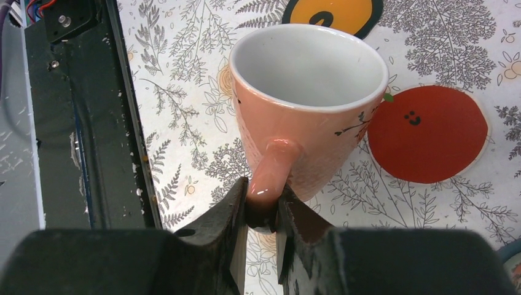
**Question:** How far should the jaws open to grab the orange coaster at x=427, y=130?
A) 85 mm
B) 17 mm
C) 29 mm
D) 50 mm
**Answer:** A)

**Question:** Depth estimate for the orange coaster at x=427, y=130, please.
A) 1362 mm
B) 209 mm
C) 729 mm
D) 390 mm
**Answer:** B)

